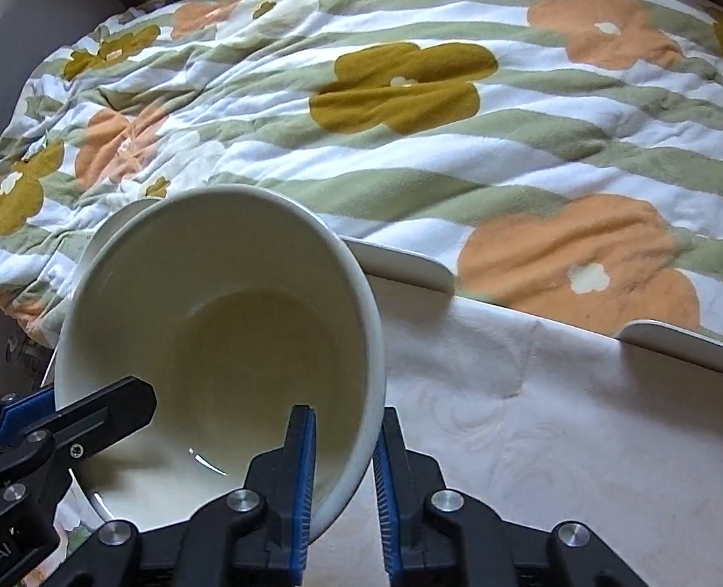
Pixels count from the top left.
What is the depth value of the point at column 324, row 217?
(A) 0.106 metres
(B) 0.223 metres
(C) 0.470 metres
C
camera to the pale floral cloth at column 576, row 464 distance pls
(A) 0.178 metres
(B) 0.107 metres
A
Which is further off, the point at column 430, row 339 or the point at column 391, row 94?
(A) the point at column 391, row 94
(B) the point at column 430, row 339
A
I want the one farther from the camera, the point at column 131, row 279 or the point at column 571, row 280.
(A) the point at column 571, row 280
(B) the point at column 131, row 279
A
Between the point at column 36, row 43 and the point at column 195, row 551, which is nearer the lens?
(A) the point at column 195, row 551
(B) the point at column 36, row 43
A
